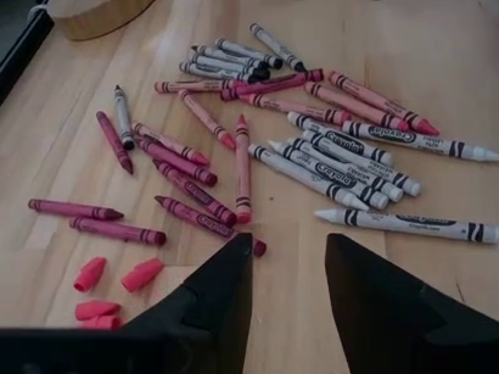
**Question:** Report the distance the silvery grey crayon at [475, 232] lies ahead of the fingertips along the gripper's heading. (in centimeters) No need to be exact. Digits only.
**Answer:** 8

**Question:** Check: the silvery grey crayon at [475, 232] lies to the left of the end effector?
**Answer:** no

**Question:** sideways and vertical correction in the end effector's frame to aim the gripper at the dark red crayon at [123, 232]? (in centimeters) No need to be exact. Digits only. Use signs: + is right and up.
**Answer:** -10, -6

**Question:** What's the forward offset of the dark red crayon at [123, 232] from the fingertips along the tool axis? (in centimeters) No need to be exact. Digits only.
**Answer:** 14

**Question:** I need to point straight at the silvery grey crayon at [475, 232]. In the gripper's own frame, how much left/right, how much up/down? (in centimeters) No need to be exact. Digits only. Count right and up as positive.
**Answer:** 10, -3

